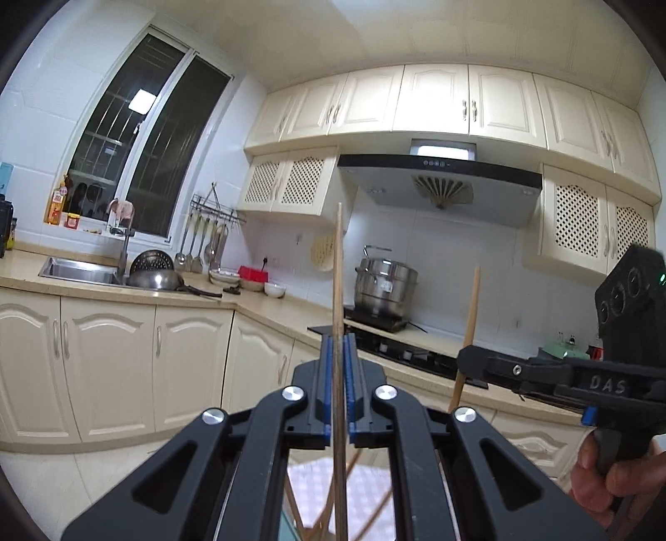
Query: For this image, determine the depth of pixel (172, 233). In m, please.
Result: About 1.41 m.
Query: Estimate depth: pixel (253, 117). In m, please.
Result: About 1.60 m.
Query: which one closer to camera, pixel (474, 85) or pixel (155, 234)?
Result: Pixel (474, 85).
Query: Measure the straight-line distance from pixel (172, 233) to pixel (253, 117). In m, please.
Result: About 1.05 m.
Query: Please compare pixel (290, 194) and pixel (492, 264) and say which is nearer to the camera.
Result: Pixel (492, 264).
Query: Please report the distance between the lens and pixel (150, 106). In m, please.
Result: About 1.00 m.
